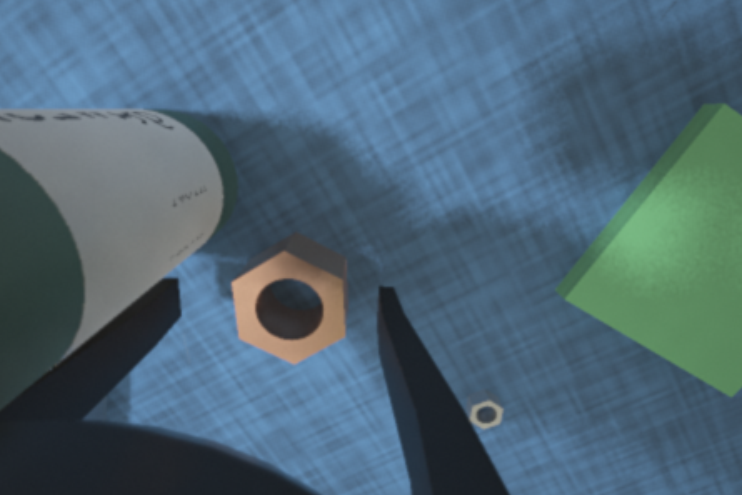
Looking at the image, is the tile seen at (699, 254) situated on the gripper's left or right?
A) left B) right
B
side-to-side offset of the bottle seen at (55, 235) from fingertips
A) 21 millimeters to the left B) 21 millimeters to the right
A
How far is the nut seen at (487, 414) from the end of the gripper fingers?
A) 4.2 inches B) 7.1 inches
A
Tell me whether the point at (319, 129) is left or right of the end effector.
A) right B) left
A
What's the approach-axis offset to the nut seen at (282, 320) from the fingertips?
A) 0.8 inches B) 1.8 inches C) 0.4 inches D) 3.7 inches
C
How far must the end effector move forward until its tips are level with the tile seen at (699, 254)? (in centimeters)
0.8 centimeters
